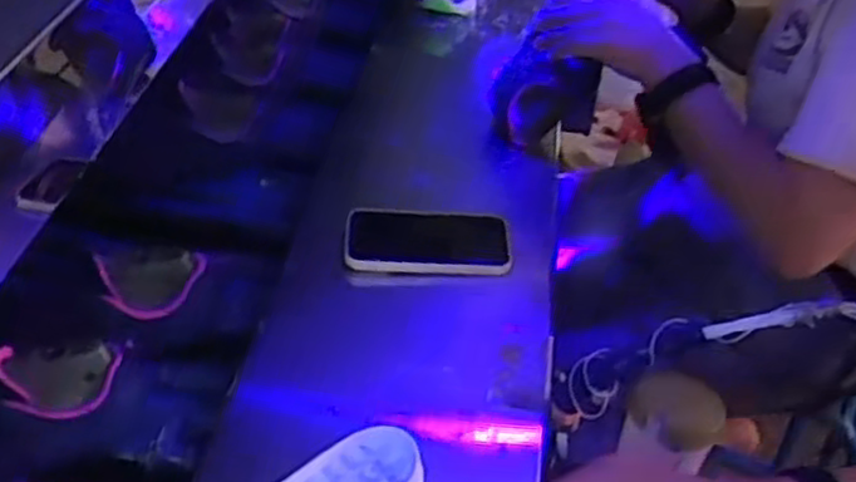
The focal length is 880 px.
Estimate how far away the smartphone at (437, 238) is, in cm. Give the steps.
Edges: (343, 240), (510, 249)
Actual size across the view ~ 15.6 cm
Size in the image = sqrt((510 - 343)**2 + (249 - 240)**2) = 167 px
Distance = focal length * actual size / size in the image = 880 * 15.6 / 167 = 82.2 cm
